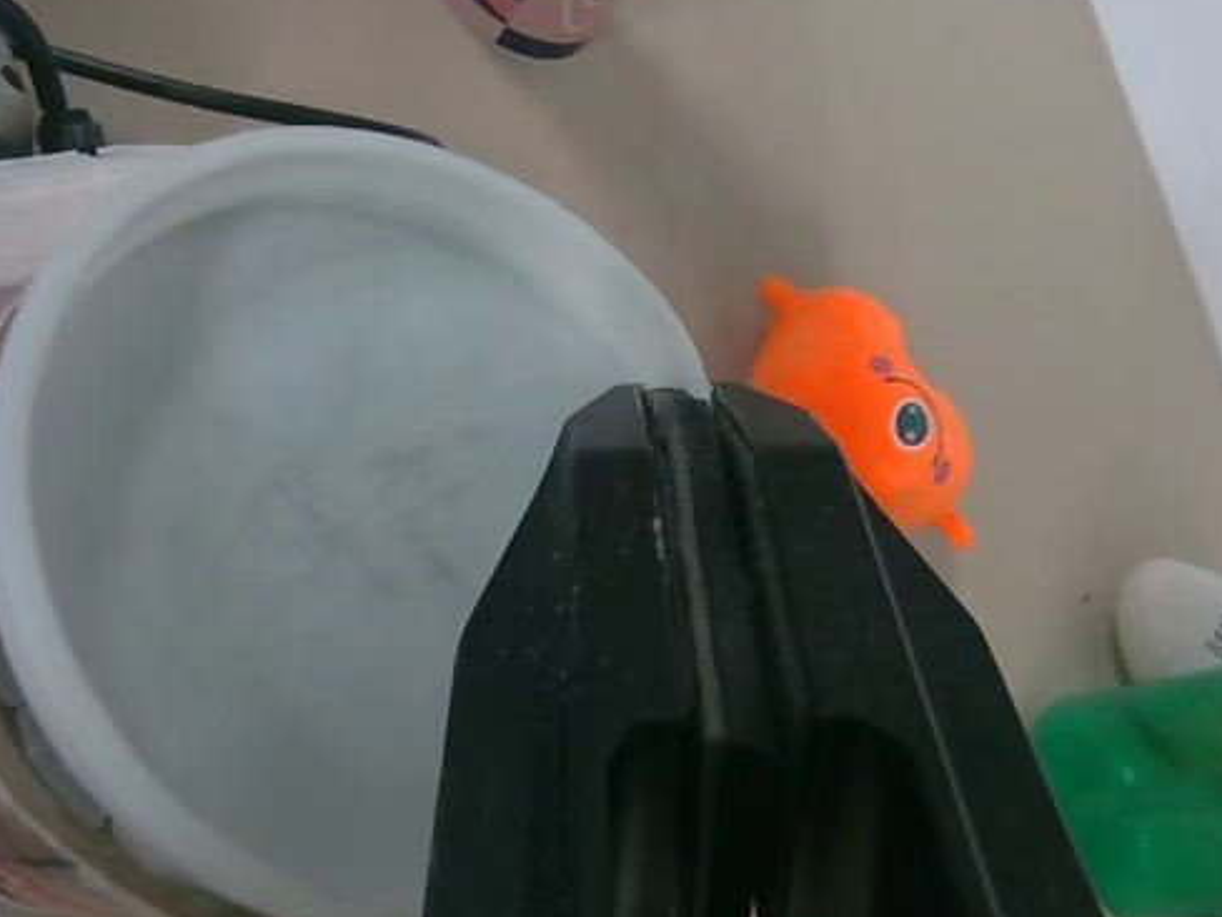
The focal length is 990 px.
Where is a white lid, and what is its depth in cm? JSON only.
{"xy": [284, 394], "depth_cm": 10.1}
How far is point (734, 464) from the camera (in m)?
0.074
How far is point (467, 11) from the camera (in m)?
0.338
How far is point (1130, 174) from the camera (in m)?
0.631
